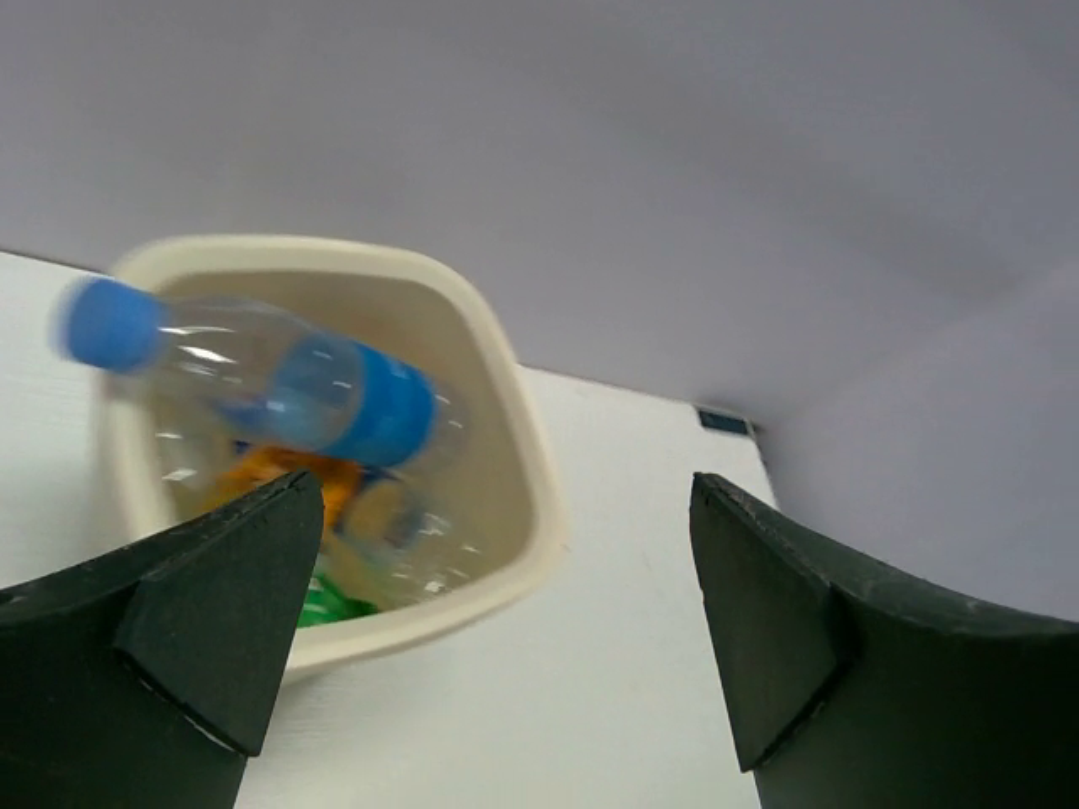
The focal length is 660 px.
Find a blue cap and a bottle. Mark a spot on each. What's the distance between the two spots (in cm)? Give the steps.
Blue cap: at (113, 319), depth ≈ 23.3 cm
Bottle: at (290, 383), depth ≈ 32.0 cm
Offset in the image plane ≈ 3.8 cm
Depth offset = 32.0 − 23.3 = 8.7 cm
Total distance = √(offset in the image plane² + depth offset²) = √(3.8² + 8.7²) = 9.5 cm
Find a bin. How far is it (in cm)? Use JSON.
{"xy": [391, 299], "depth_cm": 38.1}
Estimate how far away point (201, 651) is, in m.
0.095
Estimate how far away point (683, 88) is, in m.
0.474
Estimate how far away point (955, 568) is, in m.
0.779
